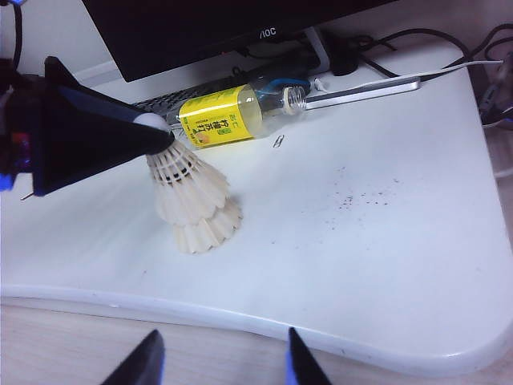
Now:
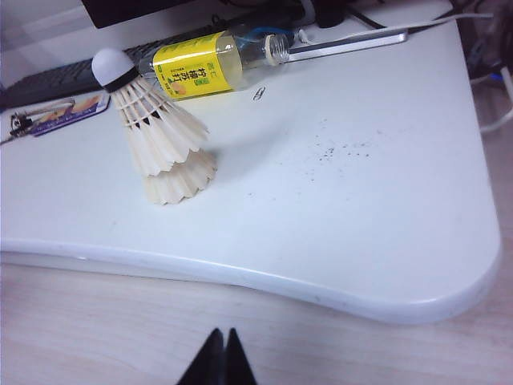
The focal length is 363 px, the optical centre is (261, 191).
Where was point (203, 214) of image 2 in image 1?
[228, 263]
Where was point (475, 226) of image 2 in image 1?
[495, 278]
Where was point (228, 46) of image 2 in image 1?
[248, 99]
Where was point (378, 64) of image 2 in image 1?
[393, 112]
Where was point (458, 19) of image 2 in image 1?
[468, 66]
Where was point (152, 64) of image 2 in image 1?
[178, 116]
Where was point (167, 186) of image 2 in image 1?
[195, 237]
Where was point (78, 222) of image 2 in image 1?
[111, 270]
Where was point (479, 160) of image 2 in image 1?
[496, 210]
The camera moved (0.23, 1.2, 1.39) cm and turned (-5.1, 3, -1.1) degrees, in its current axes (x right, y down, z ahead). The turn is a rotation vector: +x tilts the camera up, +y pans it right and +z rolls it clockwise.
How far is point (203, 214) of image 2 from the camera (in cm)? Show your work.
In image 1: (228, 263)
Lens distortion: small
Corrected for the turn = (228, 263) rotated by (5.1, -3, 1.1) degrees = (208, 229)
Parallax in y = 229 - 214 = 15 px
Pixels from centre = 229 - 191 = 38 px
Depth = (focal length * move down - pixels from centre * move ahead) / parallax = (363 * 1.2 - 38 * 1.39) / 15 = (435.6 - 52.82) / 15 = 382.78 / 15 = 25.5 cm
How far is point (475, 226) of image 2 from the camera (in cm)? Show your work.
In image 1: (495, 278)
Lens distortion: small
Corrected for the turn = (495, 278) rotated by (5.1, -3, 1.1) degrees = (464, 246)
Parallax in y = 246 - 226 = 20 px
Pixels from centre = 246 - 191 = 55 px
Depth = (focal length * move down - pixels from centre * move ahead) / parallax = (363 * 1.2 - 55 * 1.39) / 20 = (435.6 - 76.45) / 20 = 359.15 / 20 = 18.0 cm
